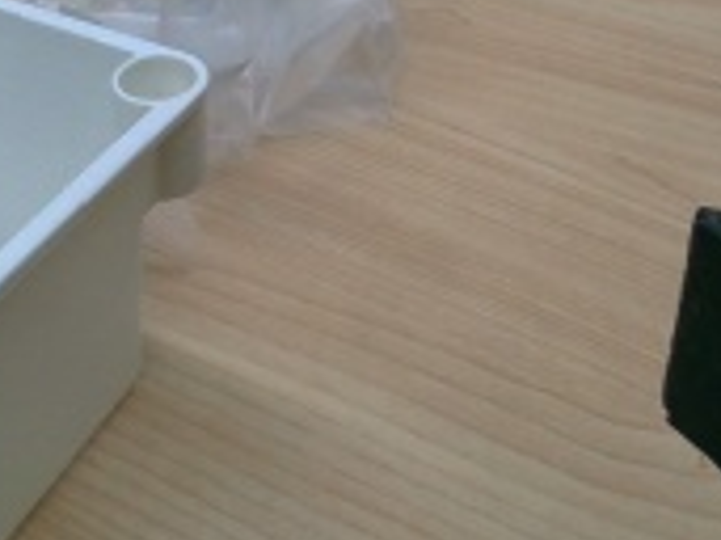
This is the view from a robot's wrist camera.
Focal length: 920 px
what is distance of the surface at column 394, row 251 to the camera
0.266 meters
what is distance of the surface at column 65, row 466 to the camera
0.203 meters
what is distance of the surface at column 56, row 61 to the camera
0.193 meters
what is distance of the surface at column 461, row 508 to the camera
0.212 meters
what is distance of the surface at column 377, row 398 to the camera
0.230 meters
